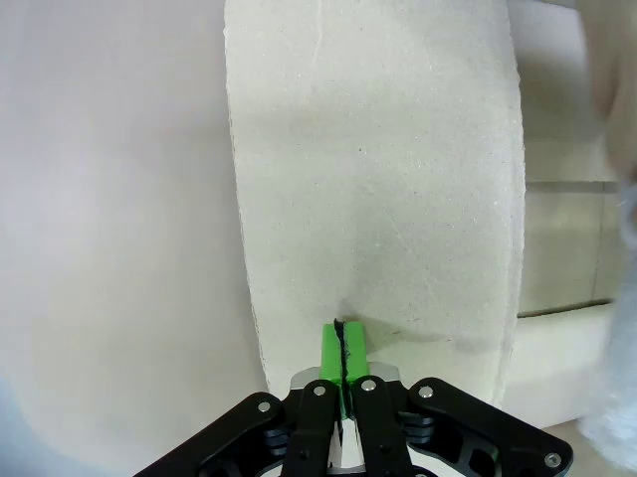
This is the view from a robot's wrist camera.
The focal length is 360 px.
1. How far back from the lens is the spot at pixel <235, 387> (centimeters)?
Approximately 25.7 cm
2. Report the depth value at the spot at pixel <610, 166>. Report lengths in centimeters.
Approximately 19.2 cm
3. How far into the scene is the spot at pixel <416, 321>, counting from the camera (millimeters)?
Approximately 155 mm
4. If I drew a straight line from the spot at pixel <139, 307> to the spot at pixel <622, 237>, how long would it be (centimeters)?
Approximately 36.8 cm
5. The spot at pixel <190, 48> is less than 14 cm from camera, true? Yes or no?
No
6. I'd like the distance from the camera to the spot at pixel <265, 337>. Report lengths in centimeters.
Approximately 16.4 cm
